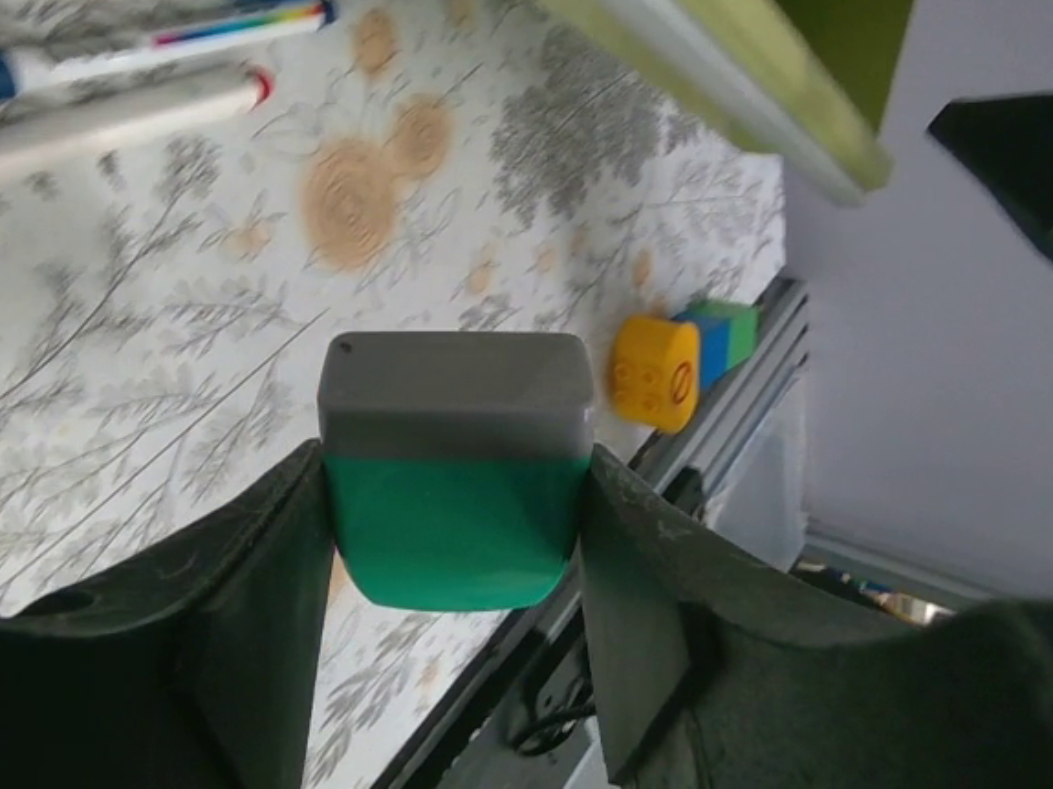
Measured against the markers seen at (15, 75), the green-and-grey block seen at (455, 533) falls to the right in the image.
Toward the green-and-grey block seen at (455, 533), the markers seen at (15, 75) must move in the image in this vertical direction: down.
